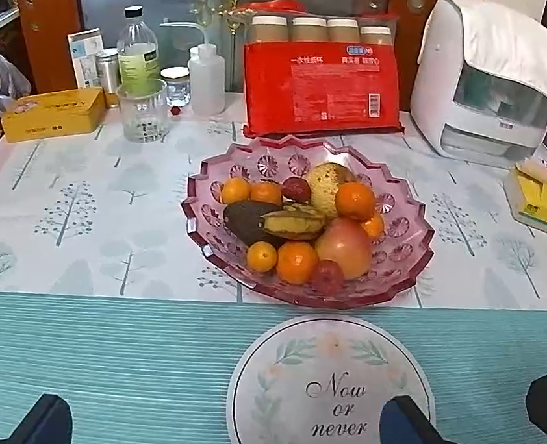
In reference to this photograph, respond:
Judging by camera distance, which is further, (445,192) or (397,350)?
(445,192)

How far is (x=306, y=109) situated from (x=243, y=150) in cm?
17.5

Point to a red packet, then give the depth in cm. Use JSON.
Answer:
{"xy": [320, 86], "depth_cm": 62.5}

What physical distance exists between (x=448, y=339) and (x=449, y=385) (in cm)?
5.7

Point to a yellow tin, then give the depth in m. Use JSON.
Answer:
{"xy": [54, 113], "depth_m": 0.612}

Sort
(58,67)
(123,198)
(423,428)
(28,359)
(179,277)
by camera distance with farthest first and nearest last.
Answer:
1. (58,67)
2. (123,198)
3. (179,277)
4. (28,359)
5. (423,428)

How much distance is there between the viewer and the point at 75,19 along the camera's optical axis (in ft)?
2.169

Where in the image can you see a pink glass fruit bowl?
(408,231)

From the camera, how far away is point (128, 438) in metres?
0.292

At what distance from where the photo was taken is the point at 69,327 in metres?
0.365

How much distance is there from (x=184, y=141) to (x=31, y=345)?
40.5cm

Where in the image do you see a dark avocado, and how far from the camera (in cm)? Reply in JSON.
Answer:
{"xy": [247, 221], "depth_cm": 42.9}

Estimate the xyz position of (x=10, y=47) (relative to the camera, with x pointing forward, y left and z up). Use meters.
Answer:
(1.595, 1.284, 0.976)

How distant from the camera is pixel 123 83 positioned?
67.1 cm

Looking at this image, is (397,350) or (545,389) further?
(397,350)

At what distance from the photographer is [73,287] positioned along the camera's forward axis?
15.86 inches

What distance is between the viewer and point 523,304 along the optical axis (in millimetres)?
460

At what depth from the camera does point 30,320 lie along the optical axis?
0.364 m

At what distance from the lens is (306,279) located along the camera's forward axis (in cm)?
40.9

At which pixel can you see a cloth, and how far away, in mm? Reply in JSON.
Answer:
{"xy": [518, 48], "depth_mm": 529}

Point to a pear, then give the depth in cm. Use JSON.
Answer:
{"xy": [324, 177], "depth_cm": 47.1}

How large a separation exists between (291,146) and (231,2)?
379mm

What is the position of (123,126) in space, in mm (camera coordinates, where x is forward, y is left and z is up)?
(620, 241, 165)
